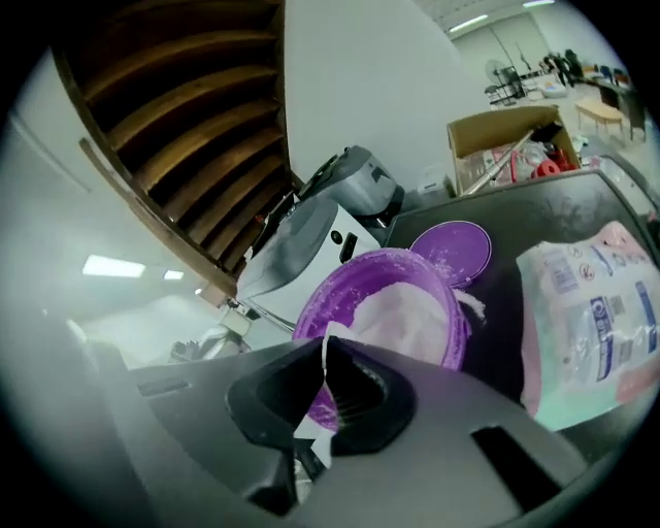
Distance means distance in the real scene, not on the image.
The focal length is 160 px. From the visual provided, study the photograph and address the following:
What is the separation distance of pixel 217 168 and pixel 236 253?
872mm

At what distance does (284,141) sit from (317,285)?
1482 mm

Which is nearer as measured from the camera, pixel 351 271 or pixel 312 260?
pixel 351 271

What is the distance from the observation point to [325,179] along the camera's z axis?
0.867m

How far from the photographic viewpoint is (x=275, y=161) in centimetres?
137.2

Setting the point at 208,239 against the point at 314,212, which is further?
the point at 208,239

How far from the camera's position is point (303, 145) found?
4.162ft

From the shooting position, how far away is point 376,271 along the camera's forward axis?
177 mm

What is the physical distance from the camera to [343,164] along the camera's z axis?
831 mm

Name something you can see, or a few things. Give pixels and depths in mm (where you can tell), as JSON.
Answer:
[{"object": "bowl", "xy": [340, 299], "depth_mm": 206}, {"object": "spoon handle", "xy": [325, 345]}]

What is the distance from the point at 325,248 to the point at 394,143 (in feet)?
3.759

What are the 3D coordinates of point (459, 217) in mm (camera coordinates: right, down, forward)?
(302, -102, 297)

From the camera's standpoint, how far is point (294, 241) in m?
0.457

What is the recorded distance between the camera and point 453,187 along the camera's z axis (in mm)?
690

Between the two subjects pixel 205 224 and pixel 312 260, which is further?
pixel 205 224

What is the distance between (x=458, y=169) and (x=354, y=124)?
0.883m

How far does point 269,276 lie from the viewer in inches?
17.76

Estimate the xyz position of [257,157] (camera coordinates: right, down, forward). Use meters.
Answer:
(-0.655, -0.933, 1.186)
